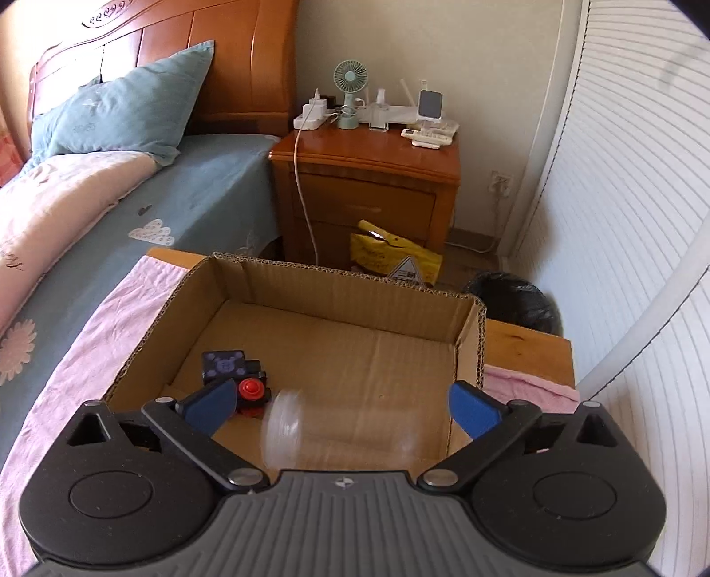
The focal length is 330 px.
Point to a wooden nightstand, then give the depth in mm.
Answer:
[368, 187], 756 mm

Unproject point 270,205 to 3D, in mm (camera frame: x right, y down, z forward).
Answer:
(-206, -275, 865)

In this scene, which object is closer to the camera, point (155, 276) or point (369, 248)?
point (155, 276)

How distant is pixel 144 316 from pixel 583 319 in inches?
31.42

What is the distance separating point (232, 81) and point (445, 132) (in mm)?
643

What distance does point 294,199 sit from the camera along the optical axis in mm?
833

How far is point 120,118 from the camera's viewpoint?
26.37 inches

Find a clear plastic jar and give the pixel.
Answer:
(337, 440)

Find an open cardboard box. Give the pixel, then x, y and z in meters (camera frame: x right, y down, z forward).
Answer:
(337,284), at (-0.006, -0.017, 0.276)

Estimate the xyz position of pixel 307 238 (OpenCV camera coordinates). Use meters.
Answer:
(-0.107, -0.190, 0.924)

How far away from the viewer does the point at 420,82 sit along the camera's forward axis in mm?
837

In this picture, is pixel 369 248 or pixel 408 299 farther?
pixel 369 248

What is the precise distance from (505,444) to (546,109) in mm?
1118

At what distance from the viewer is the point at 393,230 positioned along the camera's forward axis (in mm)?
842

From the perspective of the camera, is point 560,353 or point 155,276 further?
point 155,276

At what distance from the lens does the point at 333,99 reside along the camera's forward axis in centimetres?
86.7

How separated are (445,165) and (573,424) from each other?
757mm

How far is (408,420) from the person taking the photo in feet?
0.796

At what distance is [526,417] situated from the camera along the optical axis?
0.076m

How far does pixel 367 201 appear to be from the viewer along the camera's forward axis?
790 millimetres
